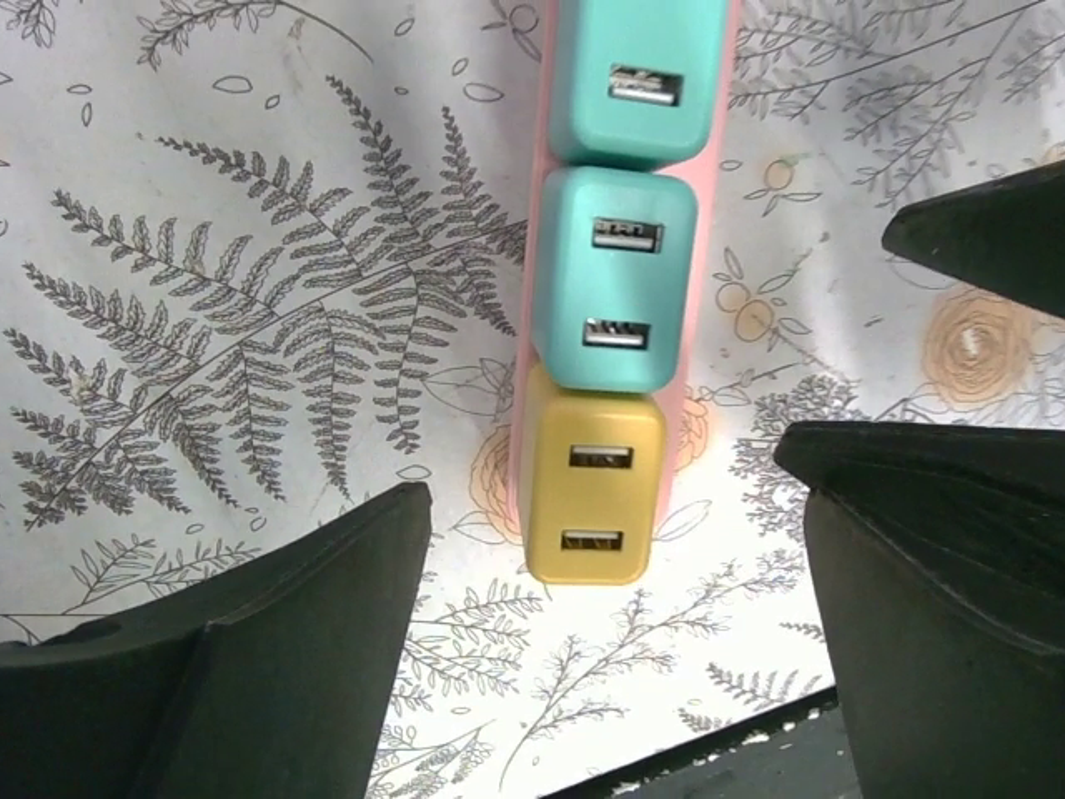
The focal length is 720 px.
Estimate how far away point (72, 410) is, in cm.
18.6
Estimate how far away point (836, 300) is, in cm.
21.7
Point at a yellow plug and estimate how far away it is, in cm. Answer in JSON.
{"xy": [593, 433], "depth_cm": 13.7}
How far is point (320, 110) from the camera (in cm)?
17.7
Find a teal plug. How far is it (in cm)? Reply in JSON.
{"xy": [618, 215], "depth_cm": 12.6}
